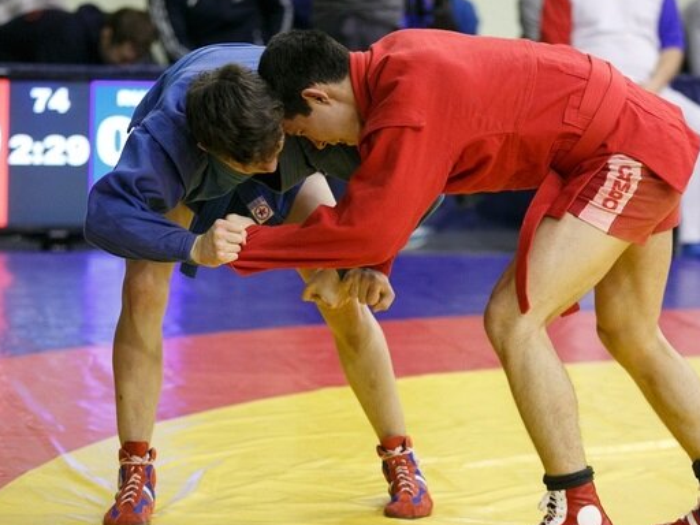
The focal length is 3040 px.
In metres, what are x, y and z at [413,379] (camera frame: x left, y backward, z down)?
(-0.20, -9.37, 0.36)

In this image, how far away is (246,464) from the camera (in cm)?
754

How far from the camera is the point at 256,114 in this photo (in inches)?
232

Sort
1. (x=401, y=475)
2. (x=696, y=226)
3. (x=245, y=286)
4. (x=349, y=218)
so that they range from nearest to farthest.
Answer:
1. (x=349, y=218)
2. (x=401, y=475)
3. (x=245, y=286)
4. (x=696, y=226)

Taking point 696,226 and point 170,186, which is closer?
point 170,186

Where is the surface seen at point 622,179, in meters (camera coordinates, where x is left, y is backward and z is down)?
(-0.54, -6.04, -0.16)

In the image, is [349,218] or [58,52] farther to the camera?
[58,52]

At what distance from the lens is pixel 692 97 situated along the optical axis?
16.8 m

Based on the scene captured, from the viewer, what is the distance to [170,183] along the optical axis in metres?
6.32

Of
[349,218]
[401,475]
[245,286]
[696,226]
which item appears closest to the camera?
[349,218]

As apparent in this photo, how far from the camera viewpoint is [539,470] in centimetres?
741

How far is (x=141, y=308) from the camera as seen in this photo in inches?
265

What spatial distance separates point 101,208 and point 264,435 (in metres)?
2.01

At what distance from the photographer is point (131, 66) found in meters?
15.2

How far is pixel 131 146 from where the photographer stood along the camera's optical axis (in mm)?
6327

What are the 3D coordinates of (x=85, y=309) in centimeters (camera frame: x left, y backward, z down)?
(100, -1151, 18)

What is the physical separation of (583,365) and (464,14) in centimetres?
878

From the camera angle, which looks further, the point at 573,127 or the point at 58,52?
the point at 58,52

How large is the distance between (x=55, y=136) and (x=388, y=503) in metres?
7.88

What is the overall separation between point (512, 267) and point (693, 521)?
689 millimetres

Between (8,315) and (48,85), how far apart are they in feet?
11.7

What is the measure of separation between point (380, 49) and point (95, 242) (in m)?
0.74

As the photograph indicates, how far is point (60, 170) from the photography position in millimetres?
14559
